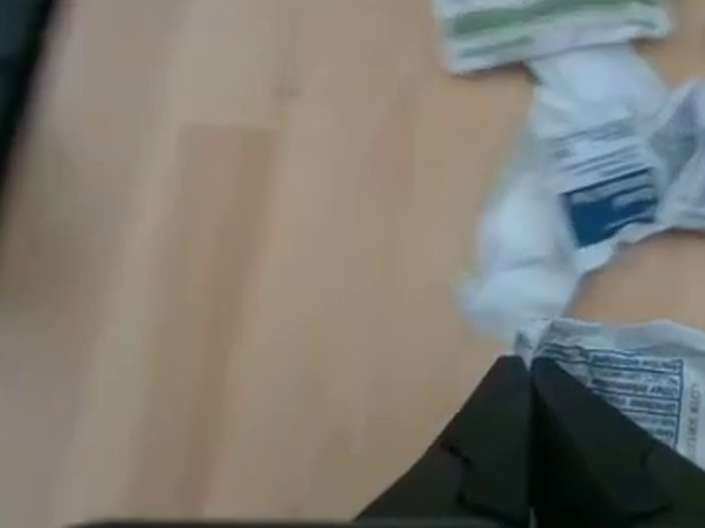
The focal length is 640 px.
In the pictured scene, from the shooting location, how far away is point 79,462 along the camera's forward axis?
22.1cm

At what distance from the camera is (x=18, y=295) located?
0.24m

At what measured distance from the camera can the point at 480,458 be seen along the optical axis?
0.07m

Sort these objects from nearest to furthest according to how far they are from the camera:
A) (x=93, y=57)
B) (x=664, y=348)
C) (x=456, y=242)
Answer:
(x=664, y=348)
(x=456, y=242)
(x=93, y=57)

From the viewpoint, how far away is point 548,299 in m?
0.21

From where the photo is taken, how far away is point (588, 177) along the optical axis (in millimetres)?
217

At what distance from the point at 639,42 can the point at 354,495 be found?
0.628ft

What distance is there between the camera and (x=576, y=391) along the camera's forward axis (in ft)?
0.29

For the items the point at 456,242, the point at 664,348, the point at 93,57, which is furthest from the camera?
the point at 93,57

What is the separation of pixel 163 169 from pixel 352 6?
9.8cm

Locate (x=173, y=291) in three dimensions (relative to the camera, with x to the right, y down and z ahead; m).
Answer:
(-0.062, 0.010, 0.237)

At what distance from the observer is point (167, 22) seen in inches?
10.82

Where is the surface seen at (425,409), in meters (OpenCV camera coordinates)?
(0.024, 0.048, 0.208)

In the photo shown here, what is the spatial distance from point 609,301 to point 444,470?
160mm

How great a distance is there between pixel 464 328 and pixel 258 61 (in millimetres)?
134

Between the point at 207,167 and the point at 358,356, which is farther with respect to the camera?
the point at 207,167

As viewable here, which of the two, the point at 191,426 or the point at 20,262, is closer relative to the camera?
the point at 191,426

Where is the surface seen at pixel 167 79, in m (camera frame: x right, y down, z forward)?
(-0.070, -0.072, 0.267)

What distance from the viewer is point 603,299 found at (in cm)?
20.6

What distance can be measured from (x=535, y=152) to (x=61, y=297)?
17.6cm

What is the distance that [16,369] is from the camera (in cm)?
23.6

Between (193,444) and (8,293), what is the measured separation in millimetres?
89

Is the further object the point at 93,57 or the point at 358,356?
the point at 93,57
